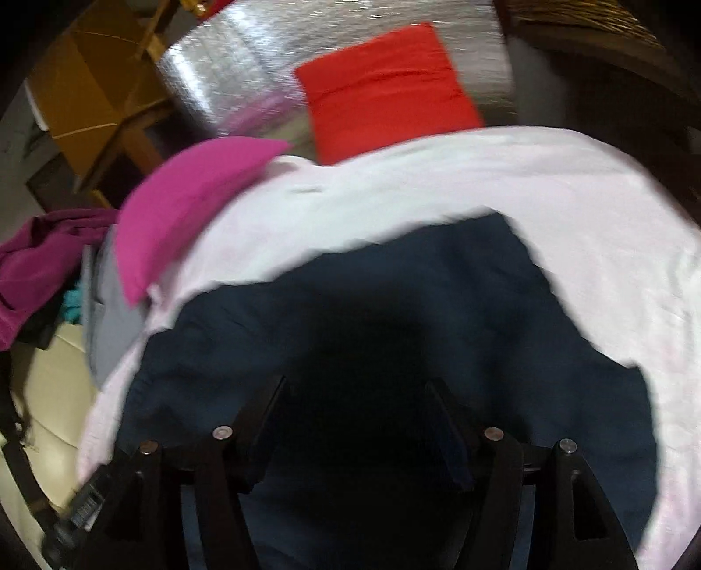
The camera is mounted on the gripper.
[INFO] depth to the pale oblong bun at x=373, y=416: no pale oblong bun in view
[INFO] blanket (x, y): x=570, y=197
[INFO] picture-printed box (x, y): not in view
